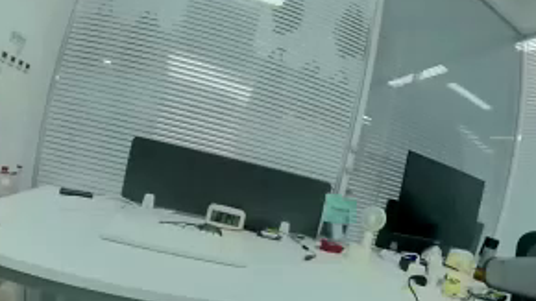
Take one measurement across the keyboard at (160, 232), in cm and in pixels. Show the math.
Actual span ≈ 35.2 cm
Opposite edges: (110, 222), (240, 250)
Span in pixels = √((240 - 110)² + (250 - 222)²) = 133 px
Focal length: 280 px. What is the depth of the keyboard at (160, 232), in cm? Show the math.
Depth = focal length × actual span / span in pixels = 280 × 35.2 / 133 = 74.1 cm
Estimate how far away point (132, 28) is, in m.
0.94
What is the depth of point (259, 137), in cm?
110.9
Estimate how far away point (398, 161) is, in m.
1.25
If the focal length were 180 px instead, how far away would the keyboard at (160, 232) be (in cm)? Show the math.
Depth = focal length × actual span / span in pixels = 180 × 35.2 / 133 = 47.6 cm
